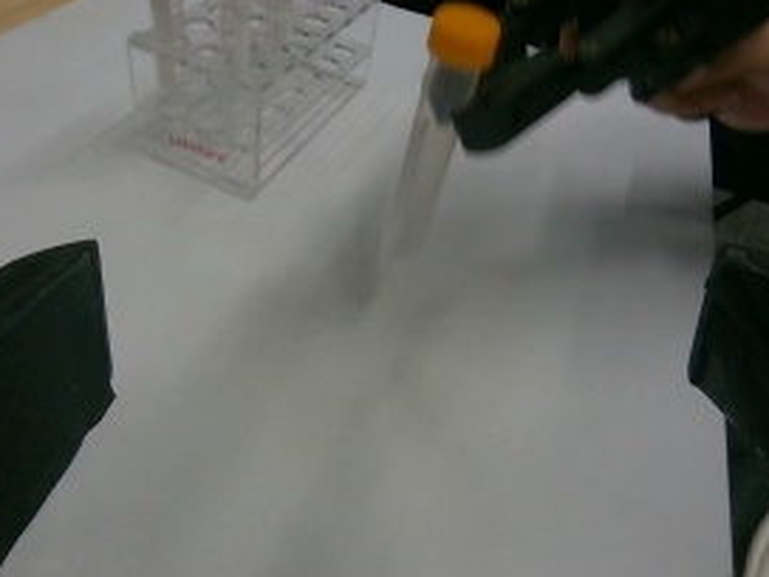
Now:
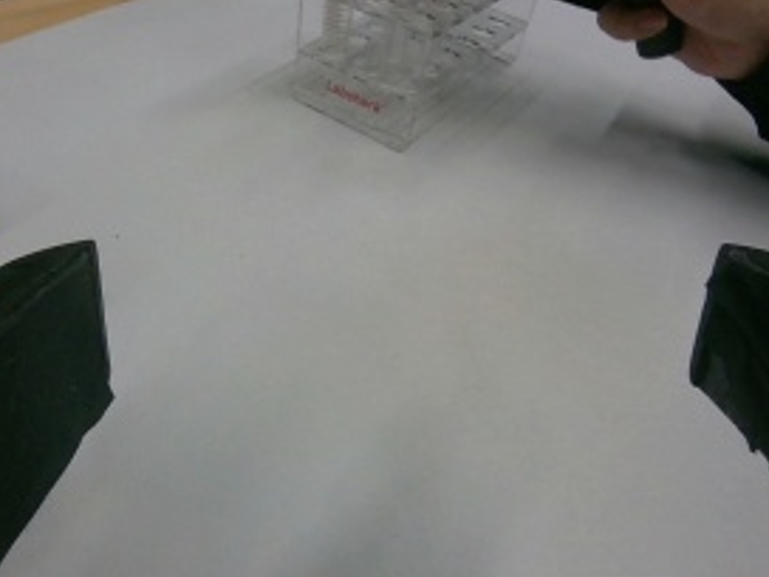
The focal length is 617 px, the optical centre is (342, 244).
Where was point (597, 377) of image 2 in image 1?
[443, 414]
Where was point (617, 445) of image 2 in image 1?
[460, 482]
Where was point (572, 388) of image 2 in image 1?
[419, 430]
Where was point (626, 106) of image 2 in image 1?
hidden
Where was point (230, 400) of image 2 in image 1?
[78, 503]
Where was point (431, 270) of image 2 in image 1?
[282, 325]
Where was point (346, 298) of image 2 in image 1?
[197, 369]
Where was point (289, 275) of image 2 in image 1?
[138, 353]
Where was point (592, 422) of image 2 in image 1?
[437, 463]
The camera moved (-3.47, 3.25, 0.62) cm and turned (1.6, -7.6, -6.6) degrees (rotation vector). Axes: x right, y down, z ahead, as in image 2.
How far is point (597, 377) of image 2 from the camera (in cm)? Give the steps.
Same point in image 1: (443, 414)
Lens distortion: small
With the camera's turn undone = (443, 414) rotated by (-1.6, 7.6, 6.6) degrees = (508, 454)
Disparity in x = 508 - 597 = -89 px
Pixels from centre = 508 - 342 = 166 px
Depth = (focal length · move right - pixels from centre · move ahead) / disparity = (617 · (-3.47) - 166 · 0.62) / (-89) = (-2140.99 - 102.92) / (-89) = -2243.91 / (-89) = 25.2 cm
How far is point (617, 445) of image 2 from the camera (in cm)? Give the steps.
Same point in image 1: (460, 482)
Lens distortion: small
With the camera's turn undone = (460, 482) rotated by (-1.6, 7.6, 6.6) degrees = (518, 528)
Disparity in x = 518 - 617 = -99 px
Pixels from centre = 518 - 342 = 176 px
Depth = (focal length · move right - pixels from centre · move ahead) / disparity = (617 · (-3.47) - 176 · 0.62) / (-99) = (-2140.99 - 109.12) / (-99) = -2250.11 / (-99) = 22.7 cm
